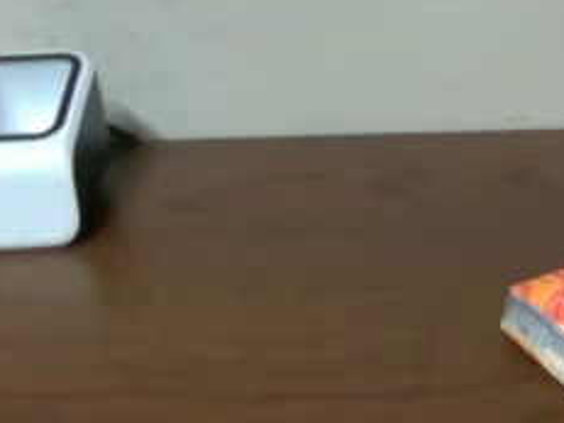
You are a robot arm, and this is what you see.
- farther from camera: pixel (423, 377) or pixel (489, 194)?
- pixel (489, 194)
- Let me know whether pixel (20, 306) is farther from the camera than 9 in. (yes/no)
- yes
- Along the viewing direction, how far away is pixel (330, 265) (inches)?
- 18.0 in
